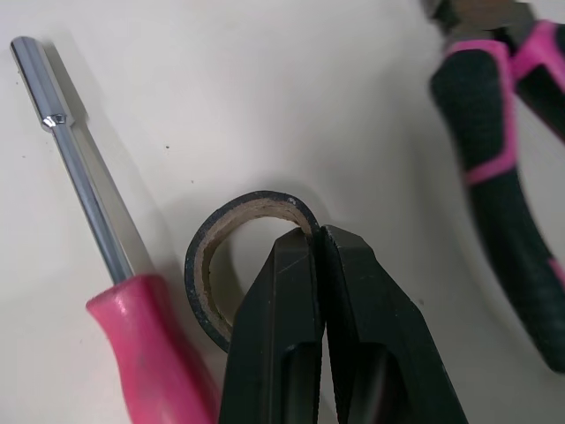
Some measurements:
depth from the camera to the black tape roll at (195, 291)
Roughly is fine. 10 cm
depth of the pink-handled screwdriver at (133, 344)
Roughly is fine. 9 cm
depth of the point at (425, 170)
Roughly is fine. 11 cm
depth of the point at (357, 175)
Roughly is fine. 11 cm
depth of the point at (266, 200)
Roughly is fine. 10 cm
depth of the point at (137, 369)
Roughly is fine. 9 cm
